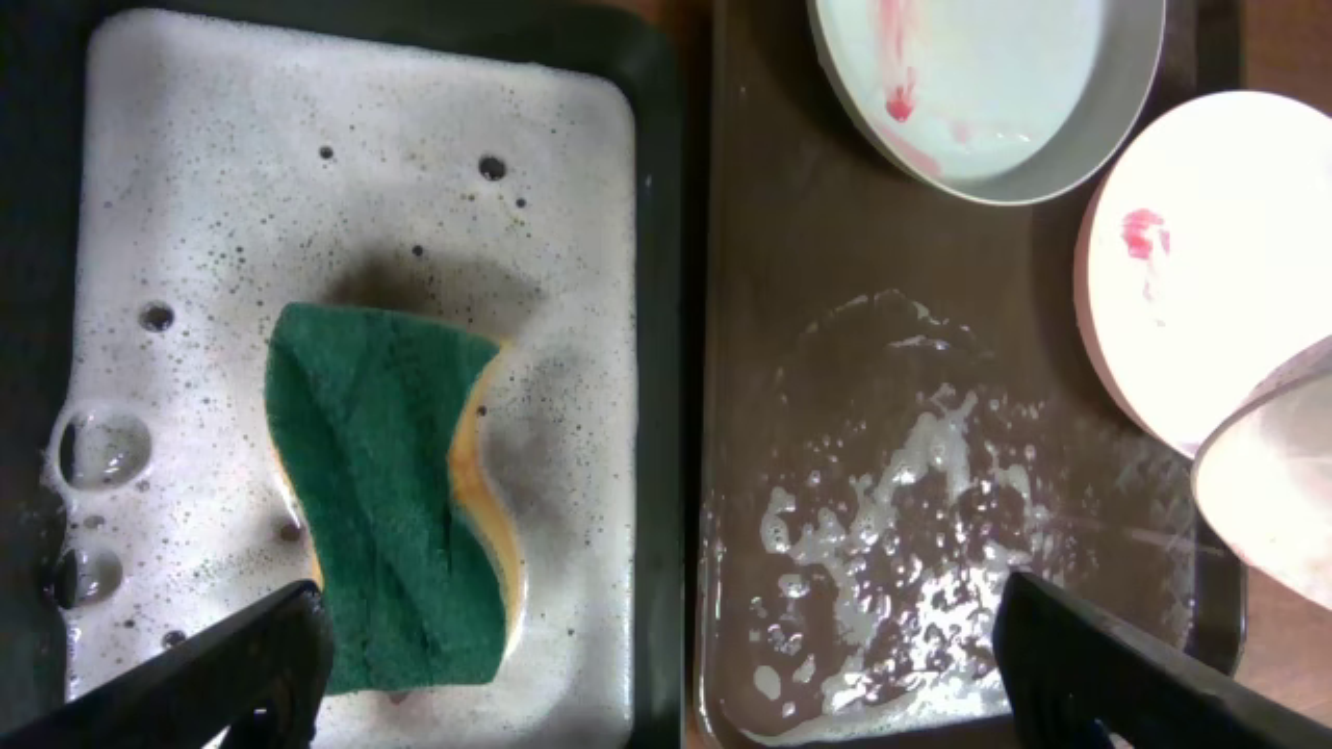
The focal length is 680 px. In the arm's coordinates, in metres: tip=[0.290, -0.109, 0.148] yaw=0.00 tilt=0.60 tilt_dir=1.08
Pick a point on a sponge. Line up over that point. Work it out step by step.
Sponge: at (398, 489)
Spot straight below the gripper: (535, 494)
Error right in the picture: about -0.045 m
Error up in the picture: about 0.006 m
Picture right, in the arm's axes = (cos(yaw), sin(yaw)) = (cos(0.00), sin(0.00)) = (1.000, 0.000)
Picture up, in the arm's axes = (-sin(yaw), cos(yaw)) = (0.000, 1.000)
Move = error right * picture right + error up * picture up = -0.045 * (1.000, 0.000) + 0.006 * (0.000, 1.000) = (-0.045, 0.006) m
New position = tip + move = (0.290, -0.109) + (-0.045, 0.006) = (0.245, -0.103) m
Distance to move = sqrt((-0.045)^2 + 0.006^2) = 0.045 m
Already lined up (within 0.02 m)? 0.045 >= 0.02, so no
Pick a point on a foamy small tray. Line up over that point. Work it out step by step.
Foamy small tray: at (373, 84)
Spot straight below the gripper: (535, 494)
Error right in the picture: about -0.060 m
Error up in the picture: about 0.143 m
Picture right, in the arm's axes = (cos(yaw), sin(yaw)) = (cos(0.00), sin(0.00)) = (1.000, 0.000)
Picture up, in the arm's axes = (-sin(yaw), cos(yaw)) = (0.000, 1.000)
Move = error right * picture right + error up * picture up = -0.060 * (1.000, 0.000) + 0.143 * (0.000, 1.000) = (-0.060, 0.143) m
New position = tip + move = (0.290, -0.109) + (-0.060, 0.143) = (0.230, 0.034) m
Distance to move = sqrt((-0.060)^2 + 0.143^2) = 0.155 m
Already lined up (within 0.02 m)? 0.155 >= 0.02, so no
